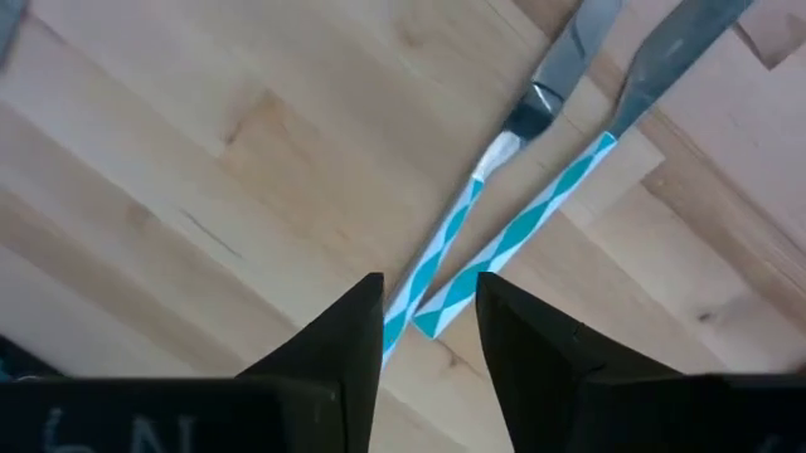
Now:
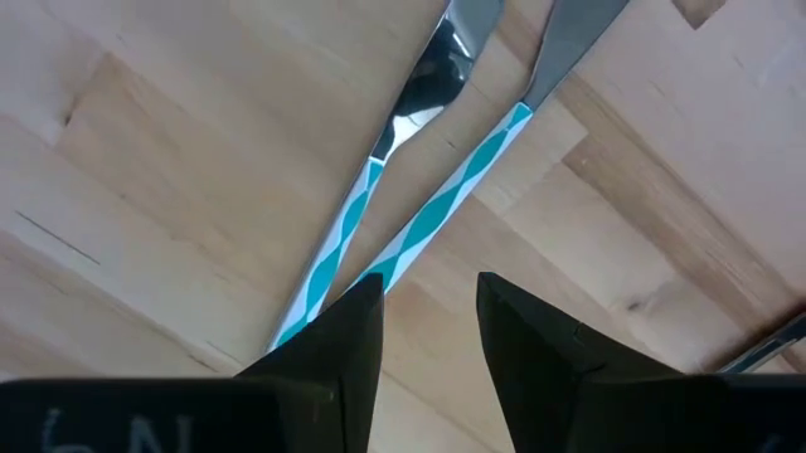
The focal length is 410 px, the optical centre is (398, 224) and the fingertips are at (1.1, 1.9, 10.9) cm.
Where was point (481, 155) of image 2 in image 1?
[569, 176]
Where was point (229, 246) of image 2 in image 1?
[346, 245]
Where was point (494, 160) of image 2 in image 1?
[580, 181]
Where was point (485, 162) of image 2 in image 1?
[572, 183]
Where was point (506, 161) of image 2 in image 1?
[590, 182]
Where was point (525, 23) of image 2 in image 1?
[613, 65]
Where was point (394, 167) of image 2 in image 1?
[492, 185]
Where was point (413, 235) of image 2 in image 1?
[504, 243]
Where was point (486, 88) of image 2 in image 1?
[576, 120]
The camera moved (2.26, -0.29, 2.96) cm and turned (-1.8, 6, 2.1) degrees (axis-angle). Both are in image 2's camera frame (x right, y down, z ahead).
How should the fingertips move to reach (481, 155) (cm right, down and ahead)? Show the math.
Match in image 1: (569, 176)
Lens distortion: small
With the camera's turn undone = (569, 176) rotated by (1.8, -6, -2.1) degrees = (519, 160)
Disparity in x = 519 - 481 = 38 px
Pixels from centre = 519 - 398 = 121 px
Depth = (focal length * move right - pixels from centre * move ahead) / disparity = (410 * 2.26 - 121 * 2.96) / 38 = (926.6 - 358.16) / 38 = 568.44 / 38 = 15.0 cm
Right of the camera = (x - centre x) * depth / focal length = (481 - 398) * 15.0 / 410 = 3.0 cm
Down from the camera = (y - centre y) * depth / focal length = (155 - 224) * 15.0 / 410 = -2.5 cm
From the fingertips = (right, down, depth) - fingertips = (3.0, -2.5, 15.0) - (1.1, 1.9, 10.9) = (1.9, -4.4, 4.1) cm
Would closing now pinch that exact spot? no
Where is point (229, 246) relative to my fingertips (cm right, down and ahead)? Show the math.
Match in image 1: (346, 245)
Lens distortion: small
With the camera's turn undone = (346, 245) rotated by (1.8, -6, -2.1) degrees = (302, 235)
Disparity in x = 302 - 229 = 73 px
Pixels from centre = 302 - 398 = -96 px
Depth = (focal length * move right - pixels from centre * move ahead) / disparity = (410 * 2.26 - (-96) * 2.96) / 73 = (926.6 - (-284.16)) / 73 = 1210.76 / 73 = 16.6 cm
Right of the camera = (x - centre x) * depth / focal length = (229 - 398) * 16.6 / 410 = -6.8 cm
Down from the camera = (y - centre y) * depth / focal length = (246 - 224) * 16.6 / 410 = 0.9 cm
From the fingertips = (right, down, depth) - fingertips = (-6.8, 0.9, 16.6) - (1.1, 1.9, 10.9) = (-7.9, -1.0, 5.7) cm
Would closing now pinch that exact spot? no
